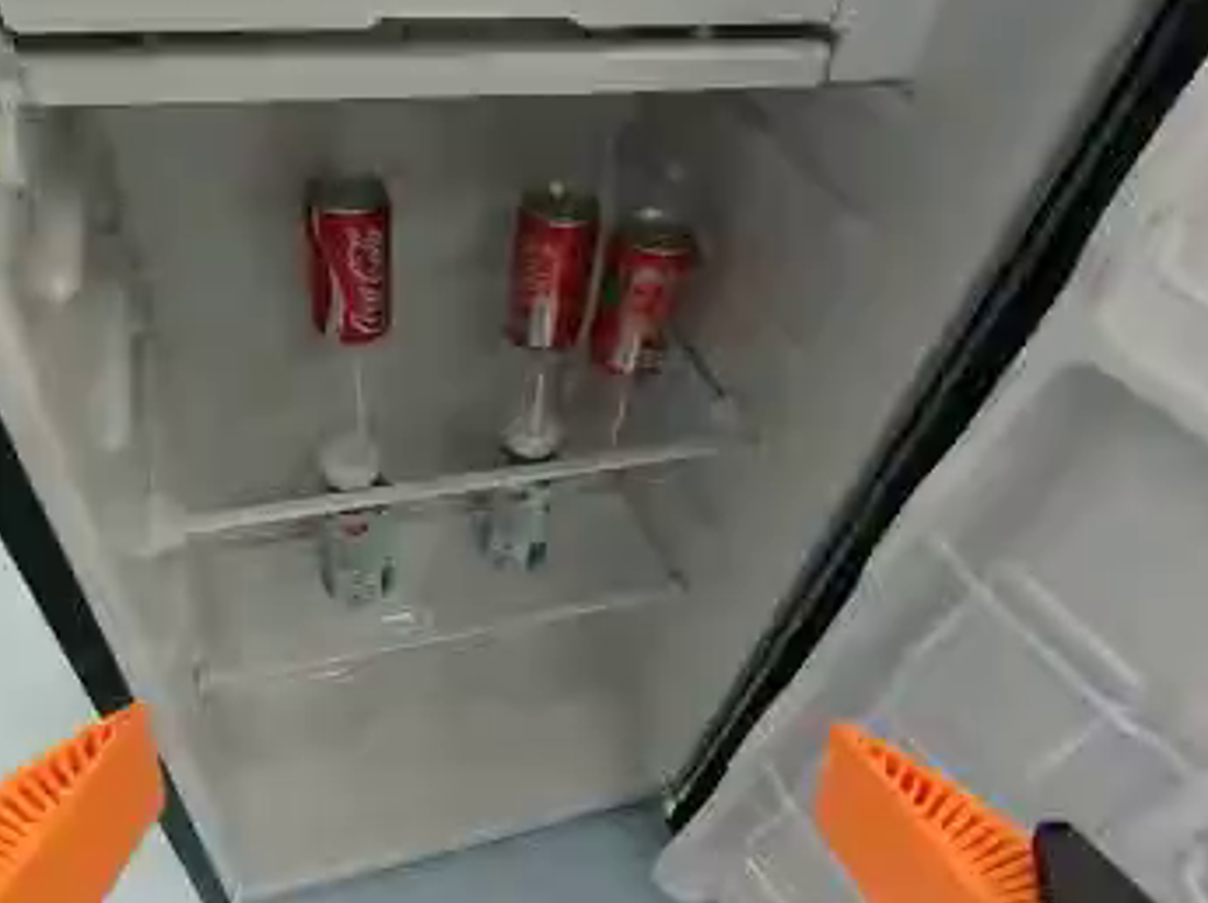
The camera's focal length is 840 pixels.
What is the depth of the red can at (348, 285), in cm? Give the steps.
True size ≈ 10.8 cm
Edges: (348, 176), (348, 344)
Size in pixels = 344 - 176 = 168 px
Depth = focal length × true size / size in pixels = 840 × 10.8 / 168 = 54.0 cm
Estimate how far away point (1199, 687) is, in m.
0.304
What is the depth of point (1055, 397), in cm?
32.0
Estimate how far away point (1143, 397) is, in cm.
28.6
